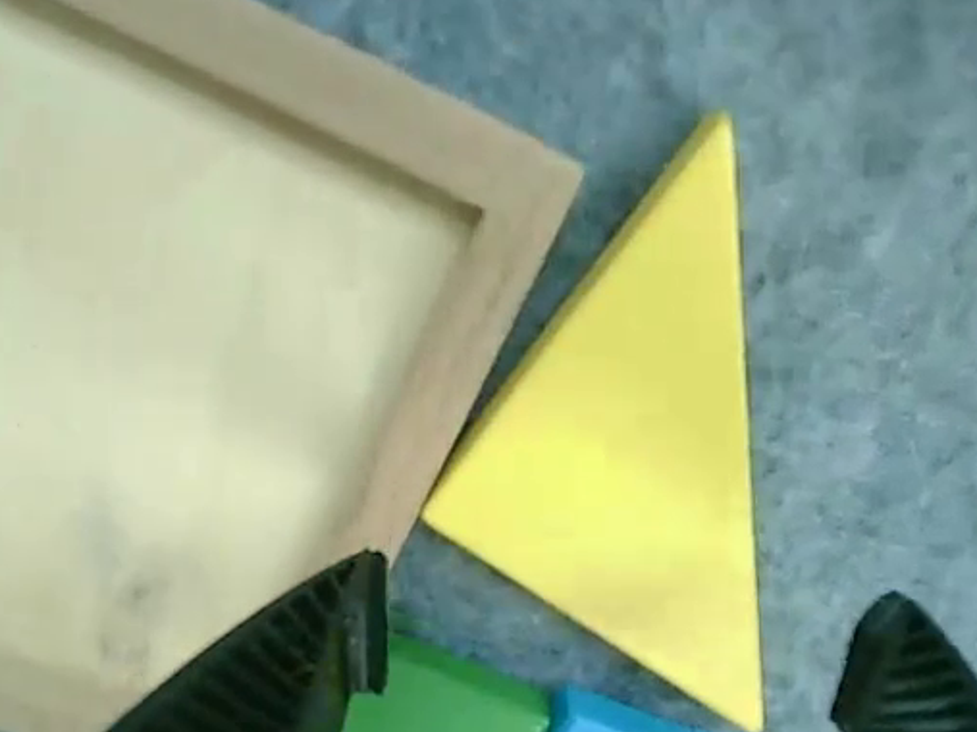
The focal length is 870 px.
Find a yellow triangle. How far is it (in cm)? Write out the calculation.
Position in the image: (598, 482)
Edges: (469, 437), (746, 423)
Size in pixels = sqrt((746 - 469)^2 + (437 - 423)^2) = 277 px
Real size: about 4.1 cm
Depth = focal length * real size / size in pixels = 870 * 4.1 / 277 = 12.9 cm
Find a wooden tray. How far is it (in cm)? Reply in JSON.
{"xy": [170, 278], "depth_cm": 12.6}
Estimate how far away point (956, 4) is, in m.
0.113
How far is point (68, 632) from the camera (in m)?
0.147
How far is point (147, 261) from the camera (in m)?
0.125
